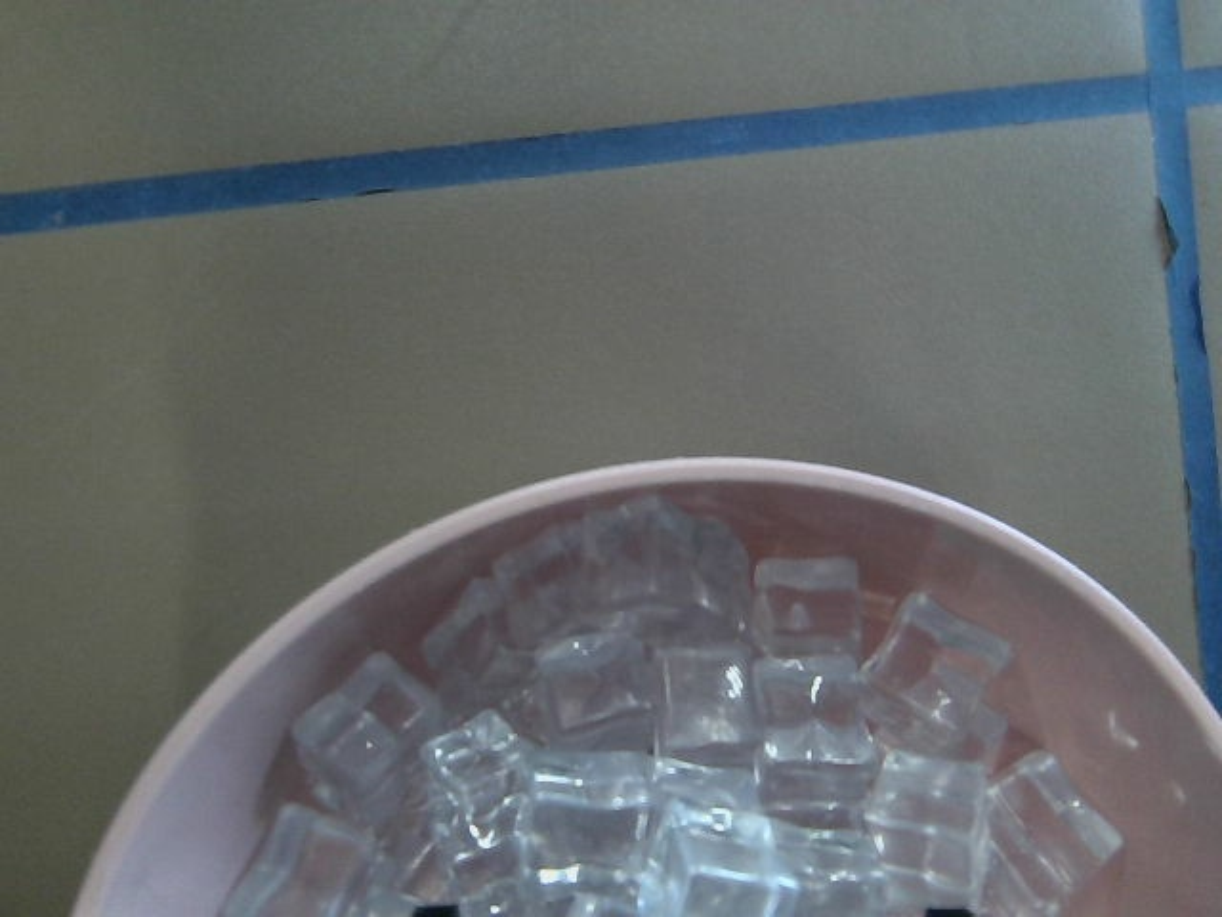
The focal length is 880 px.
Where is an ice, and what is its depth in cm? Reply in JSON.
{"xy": [808, 600], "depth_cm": 18.4}
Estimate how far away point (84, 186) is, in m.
0.22
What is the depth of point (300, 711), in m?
0.17
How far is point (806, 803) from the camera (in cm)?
17.9
